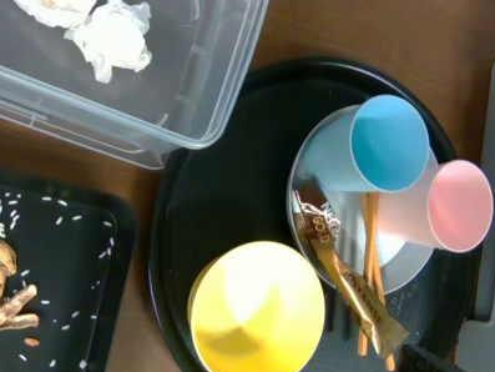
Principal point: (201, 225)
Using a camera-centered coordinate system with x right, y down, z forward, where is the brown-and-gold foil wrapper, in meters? (0.110, -0.001, 0.372)
